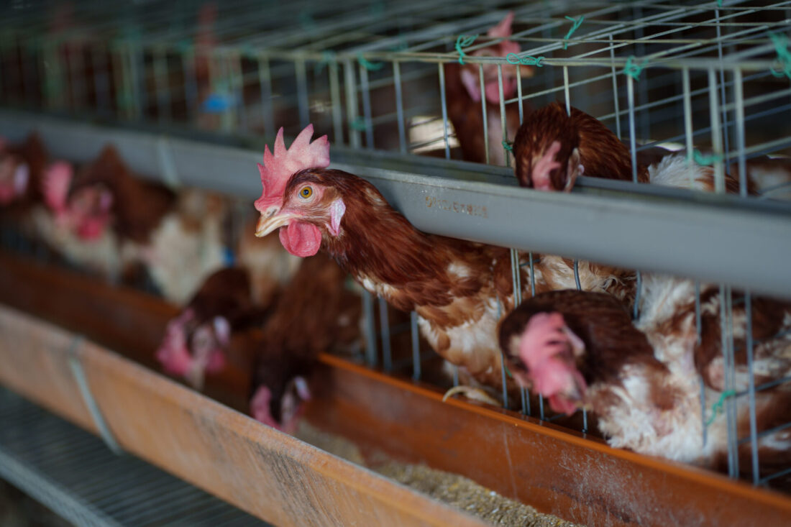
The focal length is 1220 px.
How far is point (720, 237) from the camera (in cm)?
77.3
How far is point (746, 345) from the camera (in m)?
0.887
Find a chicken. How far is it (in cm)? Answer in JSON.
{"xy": [401, 256], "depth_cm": 98.1}
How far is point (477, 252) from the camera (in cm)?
103.6
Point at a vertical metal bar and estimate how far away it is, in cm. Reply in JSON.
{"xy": [750, 392], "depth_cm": 88.5}
